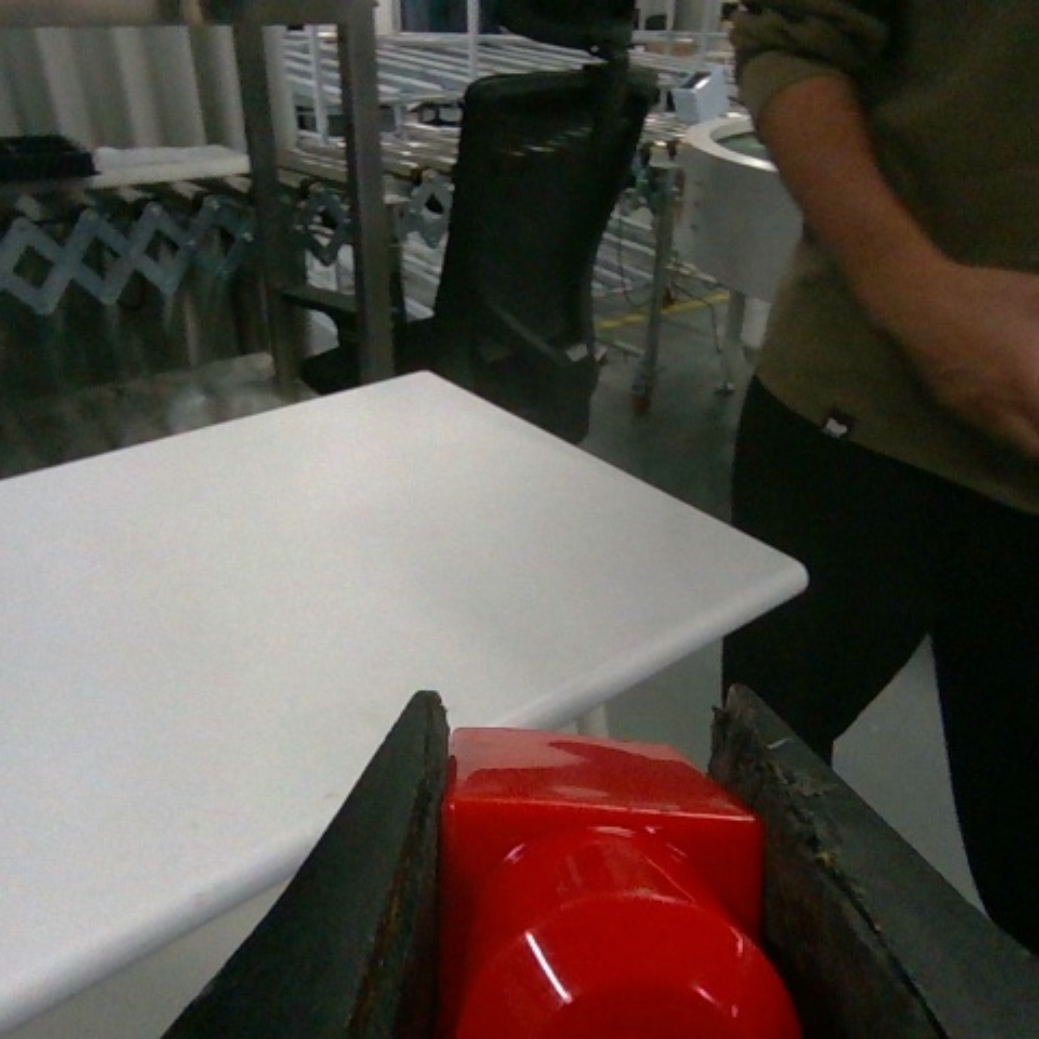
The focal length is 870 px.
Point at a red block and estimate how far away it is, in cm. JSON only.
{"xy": [598, 869], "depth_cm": 7.4}
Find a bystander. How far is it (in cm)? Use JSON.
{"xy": [918, 284], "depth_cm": 52.3}
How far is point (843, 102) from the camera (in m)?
0.56
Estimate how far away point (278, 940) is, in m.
0.07
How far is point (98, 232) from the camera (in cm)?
155.0
